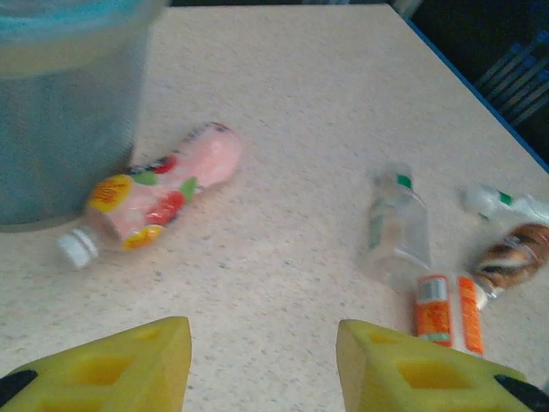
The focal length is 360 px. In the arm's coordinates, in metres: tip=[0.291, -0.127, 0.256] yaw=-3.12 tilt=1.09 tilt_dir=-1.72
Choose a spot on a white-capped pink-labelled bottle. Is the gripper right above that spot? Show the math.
White-capped pink-labelled bottle: at (134, 204)
Where the gripper would land: (169, 407)
Error right in the picture ~ -0.058 m
Error up in the picture ~ 0.144 m
Picture right, in the arm's axes = (cos(yaw), sin(yaw)) = (cos(-3.12), sin(-3.12)) = (-1.000, -0.022)
Picture up, in the arm's axes = (-sin(yaw), cos(yaw)) = (0.022, -1.000)
Move = error right * picture right + error up * picture up = -0.058 * (-1.000, -0.022) + 0.144 * (0.022, -1.000) = (0.061, -0.143) m
New position = tip + move = (0.291, -0.127) + (0.061, -0.143) = (0.352, -0.270) m
Distance to move = sqrt(0.061**2 + (-0.143)**2) = 0.155 m
Lined up (within 0.02 m)? 0.155 >= 0.02, so no
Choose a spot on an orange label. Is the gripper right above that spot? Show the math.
Orange label: at (111, 190)
Where the gripper would land: (169, 407)
Error right in the picture ~ -0.078 m
Error up in the picture ~ 0.153 m
Picture right, in the arm's axes = (cos(yaw), sin(yaw)) = (cos(-3.12), sin(-3.12)) = (-1.000, -0.022)
Picture up, in the arm's axes = (-sin(yaw), cos(yaw)) = (0.022, -1.000)
Move = error right * picture right + error up * picture up = -0.078 * (-1.000, -0.022) + 0.153 * (0.022, -1.000) = (0.081, -0.151) m
New position = tip + move = (0.291, -0.127) + (0.081, -0.151) = (0.372, -0.278) m
Distance to move = sqrt(0.081**2 + (-0.151)**2) = 0.171 m
Lined up (within 0.02 m)? 0.171 >= 0.02, so no
